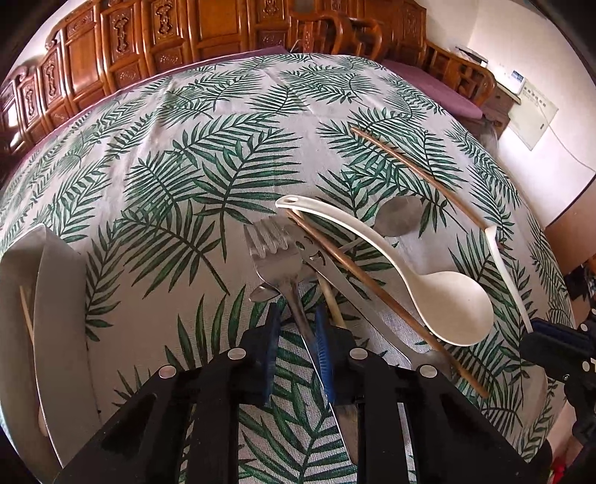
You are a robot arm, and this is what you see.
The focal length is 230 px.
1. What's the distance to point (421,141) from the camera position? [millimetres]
approx. 232mm
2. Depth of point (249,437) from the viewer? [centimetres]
approx. 9.6cm
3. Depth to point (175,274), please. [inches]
approx. 5.4in
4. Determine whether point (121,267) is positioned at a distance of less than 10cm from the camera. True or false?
false
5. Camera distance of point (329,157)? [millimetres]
approx. 198mm
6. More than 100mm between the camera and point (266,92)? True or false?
true
